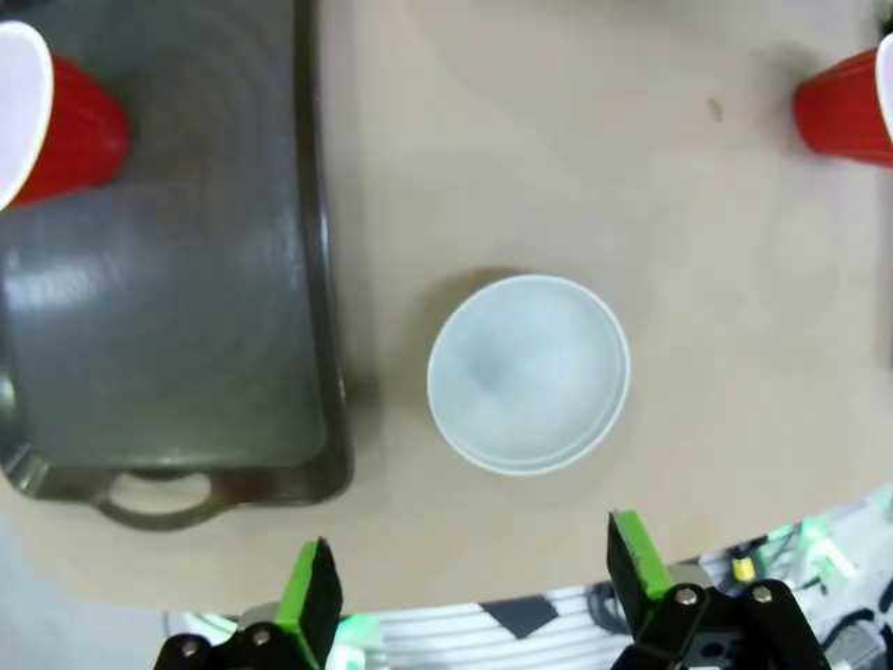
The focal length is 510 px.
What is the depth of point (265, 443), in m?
0.313
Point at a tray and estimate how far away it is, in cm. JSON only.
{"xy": [169, 349], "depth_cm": 28.4}
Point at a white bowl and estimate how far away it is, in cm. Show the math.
Location: (528, 366)
Endpoints: (454, 449), (601, 302)
Size in the image = √((601 − 454)² + (449 − 302)²) = 208 px
Physical size ≈ 12.0 cm
Distance from the camera = focal length × physical size / size in the image = 510 × 12.0 / 208 = 29.4 cm
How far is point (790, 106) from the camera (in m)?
0.275
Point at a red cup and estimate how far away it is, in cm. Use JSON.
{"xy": [63, 126], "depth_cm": 16.8}
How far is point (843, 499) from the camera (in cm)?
35.5
